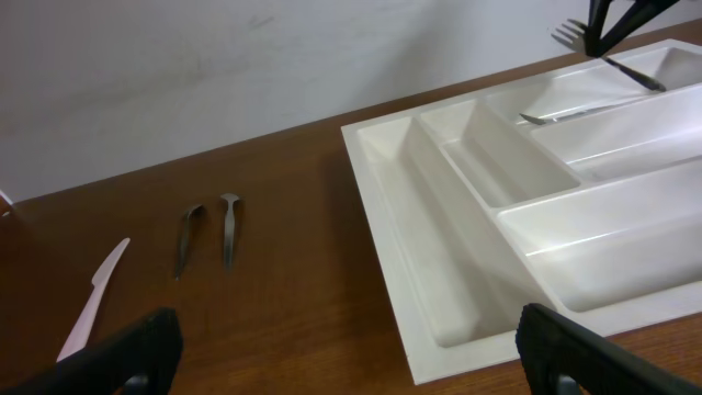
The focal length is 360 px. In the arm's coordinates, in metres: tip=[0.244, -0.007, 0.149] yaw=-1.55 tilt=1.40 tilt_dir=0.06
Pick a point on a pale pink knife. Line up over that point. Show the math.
Pale pink knife: pixel (77, 340)
Where the gripper would land: below the picture
Offset right in the picture: about -0.297 m
Offset up in the picture: about 0.131 m
Picture right, in the arm's axes = (cos(yaw), sin(yaw)) = (cos(-1.55), sin(-1.55)) = (0.021, -1.000)
Picture up, in the arm's axes = (-sin(yaw), cos(yaw)) = (1.000, 0.021)
Move = offset right * picture right + offset up * picture up = -0.297 * (0.021, -1.000) + 0.131 * (1.000, 0.021) = (0.125, 0.300) m
New position = tip + move = (0.244, -0.007) + (0.125, 0.300) = (0.369, 0.293) m
Distance to move = sqrt(0.125^2 + 0.300^2) = 0.325 m
Already lined up (within 0.02 m)? 0.325 >= 0.02, so no
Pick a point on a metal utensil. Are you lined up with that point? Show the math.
Metal utensil: pixel (227, 196)
Where the gripper would land: below the picture
Offset right in the picture: about -0.204 m
Offset up in the picture: about 0.329 m
Picture right, in the arm's axes = (cos(yaw), sin(yaw)) = (cos(-1.55), sin(-1.55)) = (0.021, -1.000)
Picture up, in the arm's axes = (-sin(yaw), cos(yaw)) = (1.000, 0.021)
Move = offset right * picture right + offset up * picture up = -0.204 * (0.021, -1.000) + 0.329 * (1.000, 0.021) = (0.325, 0.211) m
New position = tip + move = (0.244, -0.007) + (0.325, 0.211) = (0.569, 0.204) m
Distance to move = sqrt(0.325^2 + 0.211^2) = 0.387 m
Lined up (within 0.02 m)? 0.387 >= 0.02, so no
